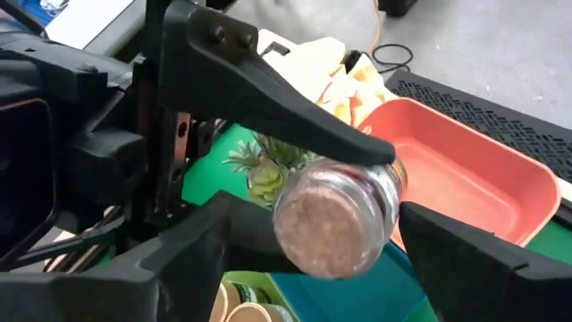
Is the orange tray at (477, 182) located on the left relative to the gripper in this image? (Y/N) N
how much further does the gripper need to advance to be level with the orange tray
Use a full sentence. Measured along the approach axis, the fingertips are short of the orange tray by 219 mm.
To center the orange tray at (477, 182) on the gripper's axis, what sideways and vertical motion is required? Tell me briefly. Shift 213 mm to the right and 86 mm down.
